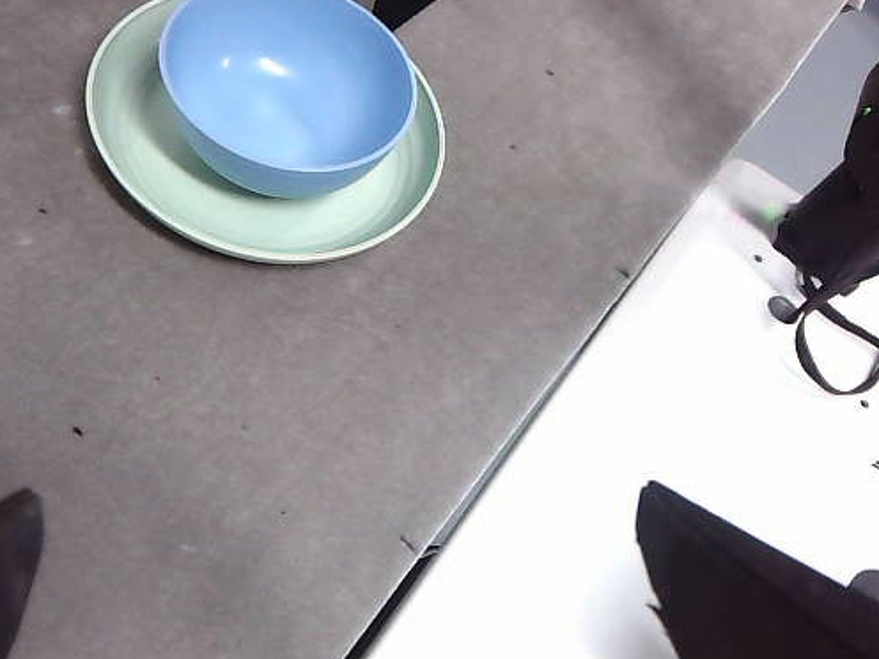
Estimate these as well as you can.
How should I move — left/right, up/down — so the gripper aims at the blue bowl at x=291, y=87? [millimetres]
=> left by 32, up by 30
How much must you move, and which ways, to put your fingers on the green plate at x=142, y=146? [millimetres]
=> left by 110, up by 4, forward by 337
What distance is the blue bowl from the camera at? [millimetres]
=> 479
